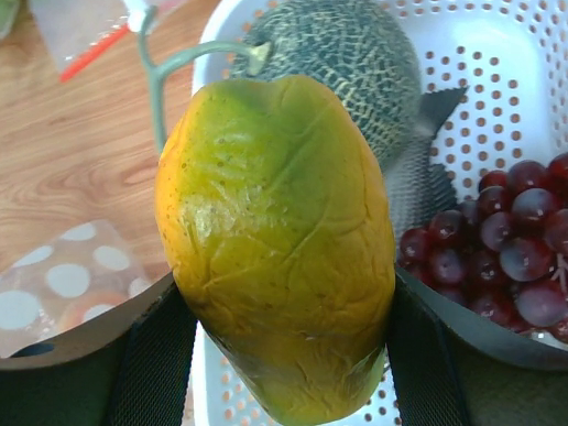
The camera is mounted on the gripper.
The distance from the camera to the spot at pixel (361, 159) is 10 centimetres.
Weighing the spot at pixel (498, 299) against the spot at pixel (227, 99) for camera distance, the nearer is the spot at pixel (227, 99).
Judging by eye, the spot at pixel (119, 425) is 8 centimetres from the camera.
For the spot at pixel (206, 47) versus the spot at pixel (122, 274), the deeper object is the spot at pixel (122, 274).
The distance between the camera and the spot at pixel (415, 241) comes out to 23 centimetres.
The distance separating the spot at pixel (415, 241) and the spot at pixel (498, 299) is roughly 5 centimetres.
